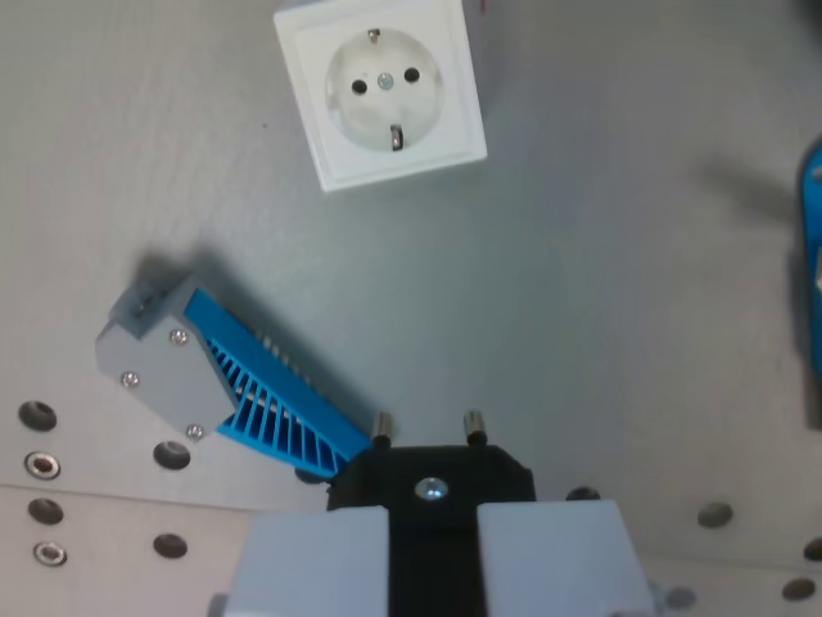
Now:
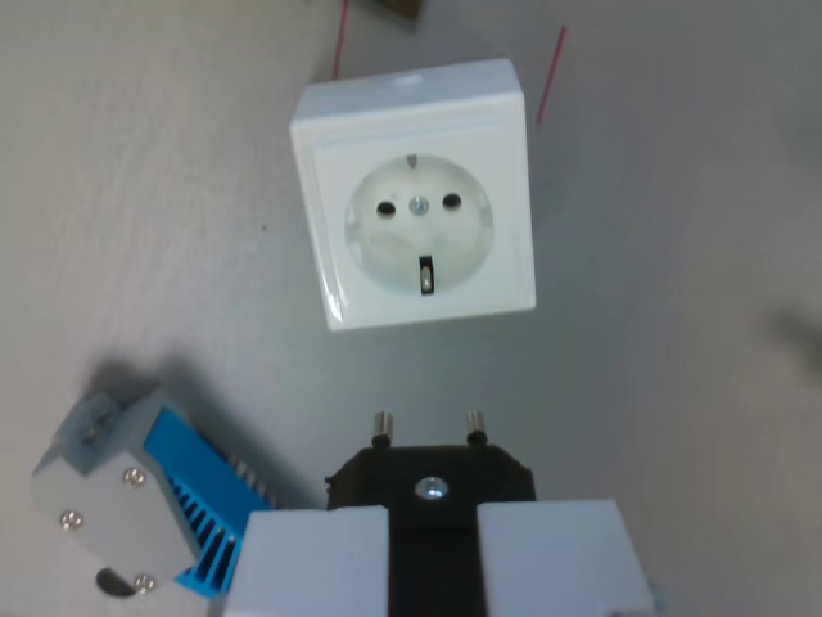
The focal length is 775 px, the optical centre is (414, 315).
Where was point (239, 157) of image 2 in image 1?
[239, 65]
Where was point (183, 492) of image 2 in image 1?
[219, 352]
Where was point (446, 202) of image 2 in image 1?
[407, 76]
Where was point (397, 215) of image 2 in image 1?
[368, 91]
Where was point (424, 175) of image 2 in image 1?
[386, 53]
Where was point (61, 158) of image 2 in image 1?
[95, 79]
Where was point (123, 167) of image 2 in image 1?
[146, 82]
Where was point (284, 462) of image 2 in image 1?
[302, 334]
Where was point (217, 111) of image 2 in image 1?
[217, 26]
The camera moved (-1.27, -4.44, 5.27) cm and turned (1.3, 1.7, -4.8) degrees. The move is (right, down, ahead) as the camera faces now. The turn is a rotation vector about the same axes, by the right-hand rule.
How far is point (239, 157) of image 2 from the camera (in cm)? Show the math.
Match in image 1: (239, 65)
Lens distortion: small
Without the rotation = (239, 65) rotated by (-1.3, -1.7, 4.8) degrees = (237, 68)
Shift in y = 68 - 157 = -89 px
Pixels from centre = 68 - 315 = -247 px
Depth = (focal length * move down - pixels from centre * move ahead) / shift = (775 * (-4.44) - (-247) * 5.27) / (-89) = (-3441 - (-1301.69)) / (-89) = -2139.31 / (-89) = 24.0 cm
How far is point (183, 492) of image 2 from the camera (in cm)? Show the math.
Match in image 1: (219, 352)
Lens distortion: small
Without the rotation = (219, 352) rotated by (-1.3, -1.7, 4.8) degrees = (191, 352)
Shift in y = 352 - 492 = -140 px
Pixels from centre = 352 - 315 = 37 px
Depth = (focal length * move down - pixels from centre * move ahead) / shift = (775 * (-4.44) - 37 * 5.27) / (-140) = (-3441 - 194.99) / (-140) = -3635.99 / (-140) = 26.0 cm
